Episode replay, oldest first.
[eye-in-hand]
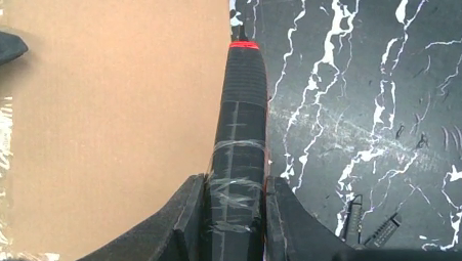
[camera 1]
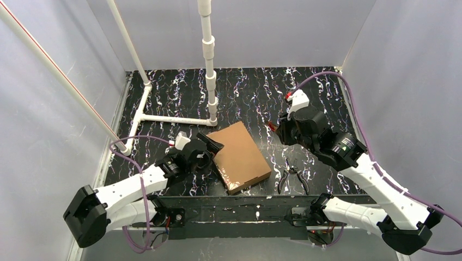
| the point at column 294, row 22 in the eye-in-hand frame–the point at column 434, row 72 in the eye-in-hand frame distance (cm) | 13.5 |
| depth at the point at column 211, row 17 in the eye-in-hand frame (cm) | 37.1 |
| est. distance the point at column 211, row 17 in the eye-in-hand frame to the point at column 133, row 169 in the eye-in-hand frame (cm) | 13.9 |
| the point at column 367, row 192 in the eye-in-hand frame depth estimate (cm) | 38.9 |
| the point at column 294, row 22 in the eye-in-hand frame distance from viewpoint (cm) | 41.6 |
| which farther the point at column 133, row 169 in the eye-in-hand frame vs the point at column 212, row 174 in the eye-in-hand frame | point at column 133, row 169 in the eye-in-hand frame |
